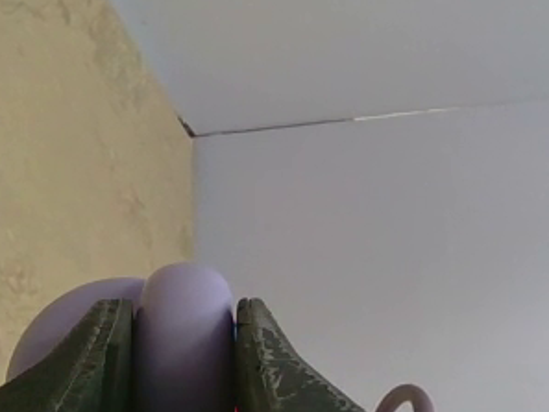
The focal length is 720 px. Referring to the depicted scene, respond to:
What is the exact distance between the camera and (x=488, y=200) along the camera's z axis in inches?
36.11

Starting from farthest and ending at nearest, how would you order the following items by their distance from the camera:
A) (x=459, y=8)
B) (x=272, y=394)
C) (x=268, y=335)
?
(x=459, y=8)
(x=268, y=335)
(x=272, y=394)

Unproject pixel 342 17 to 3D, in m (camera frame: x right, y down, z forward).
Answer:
(0.072, -0.200, 0.766)

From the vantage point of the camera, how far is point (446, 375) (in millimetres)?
847

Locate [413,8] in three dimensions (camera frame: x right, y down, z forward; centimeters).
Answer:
(14.4, -20.6, 75.8)

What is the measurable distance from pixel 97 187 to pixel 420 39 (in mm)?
420

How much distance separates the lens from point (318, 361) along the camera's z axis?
0.87 meters

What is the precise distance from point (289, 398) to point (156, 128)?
71.1 centimetres

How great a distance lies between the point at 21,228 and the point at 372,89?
0.56m

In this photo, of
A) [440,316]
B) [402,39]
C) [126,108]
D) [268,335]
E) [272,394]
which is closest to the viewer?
[272,394]

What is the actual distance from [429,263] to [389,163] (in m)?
0.14

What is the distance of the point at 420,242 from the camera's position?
35.70 inches

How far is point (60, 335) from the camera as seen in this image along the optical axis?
155mm

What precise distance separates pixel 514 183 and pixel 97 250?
0.56 meters

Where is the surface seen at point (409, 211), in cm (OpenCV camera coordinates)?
(16.9, 0.7, 92.4)

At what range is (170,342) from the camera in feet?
0.45

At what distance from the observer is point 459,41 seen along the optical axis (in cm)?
82.5

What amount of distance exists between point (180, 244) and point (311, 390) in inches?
29.65

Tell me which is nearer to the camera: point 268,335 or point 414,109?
point 268,335

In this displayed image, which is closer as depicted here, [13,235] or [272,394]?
[272,394]

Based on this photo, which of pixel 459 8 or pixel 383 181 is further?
pixel 383 181

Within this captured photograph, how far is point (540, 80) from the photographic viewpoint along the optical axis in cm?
91.4

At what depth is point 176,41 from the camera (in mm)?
782
